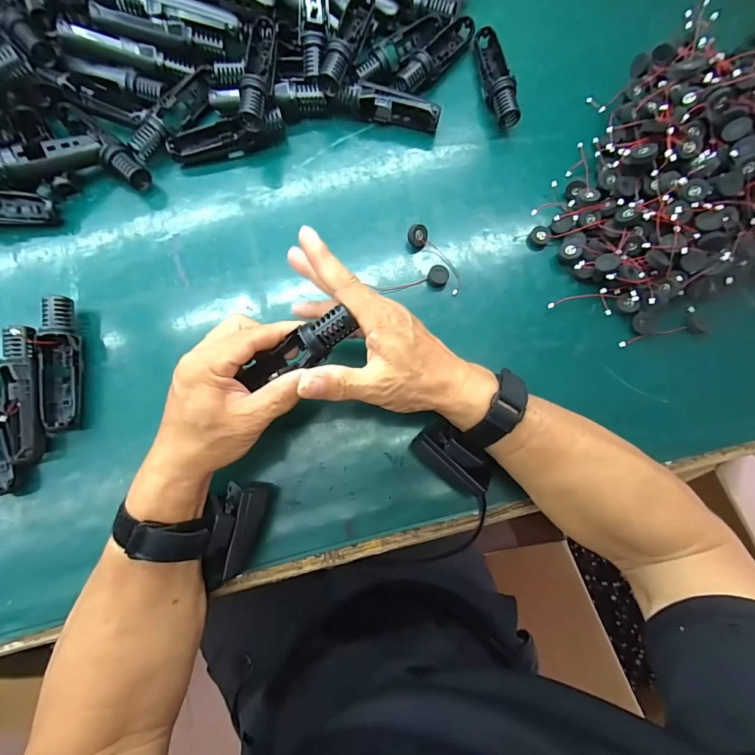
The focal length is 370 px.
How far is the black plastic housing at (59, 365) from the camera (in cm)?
33.8
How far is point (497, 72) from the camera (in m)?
0.39
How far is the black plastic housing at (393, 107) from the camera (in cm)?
39.6
